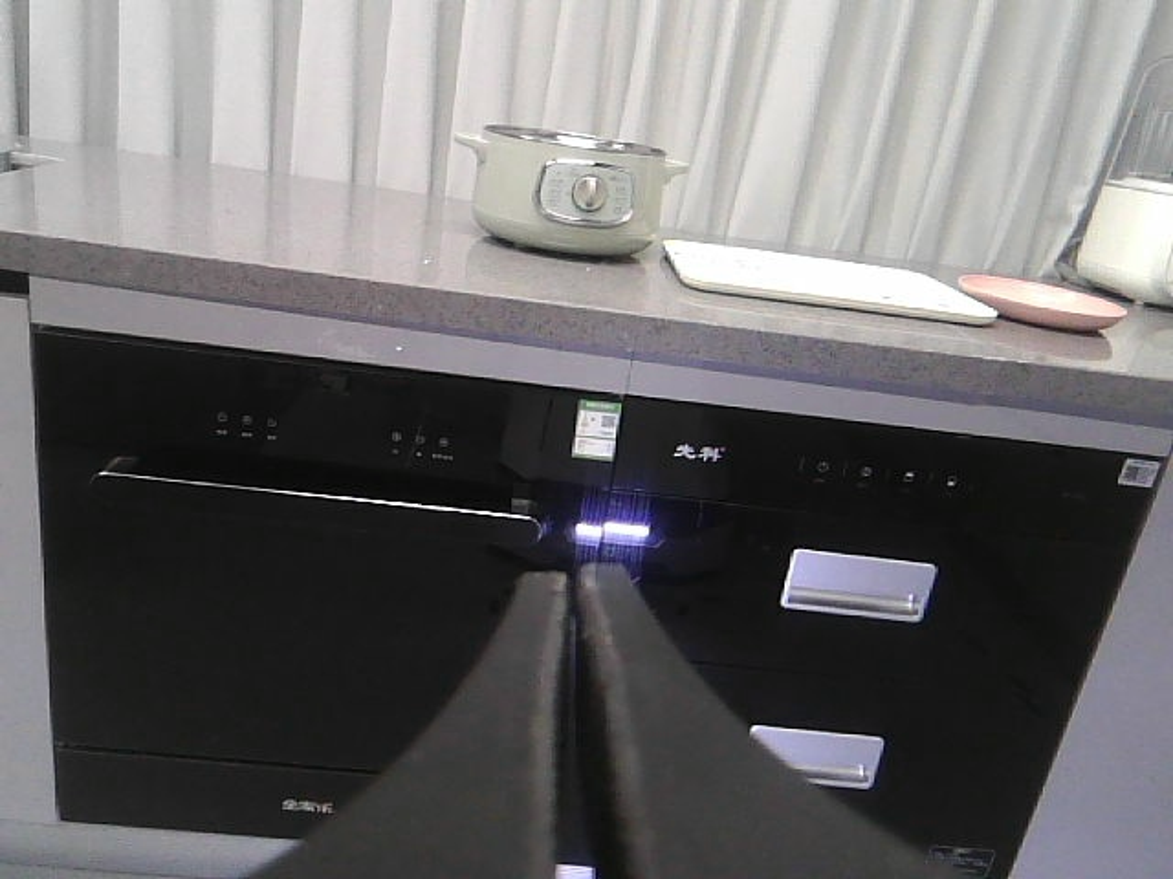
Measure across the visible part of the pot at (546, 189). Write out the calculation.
True span: about 23.0 cm
Edge pixels: (477, 181), (661, 204)
Span in the image = sqrt((661 - 477)^2 + (204 - 181)^2) = 185 px
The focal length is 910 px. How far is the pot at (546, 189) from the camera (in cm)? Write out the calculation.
Distance from the camera = focal length * true span / span in the image = 910 * 23.0 / 185 = 113.1 cm
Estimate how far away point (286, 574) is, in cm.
98.6
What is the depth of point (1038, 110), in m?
1.451
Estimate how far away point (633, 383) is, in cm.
93.2
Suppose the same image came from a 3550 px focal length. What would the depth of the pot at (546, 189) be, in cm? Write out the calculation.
Distance from the camera = focal length * true span / span in the image = 3550 * 23.0 / 185 = 441.4 cm
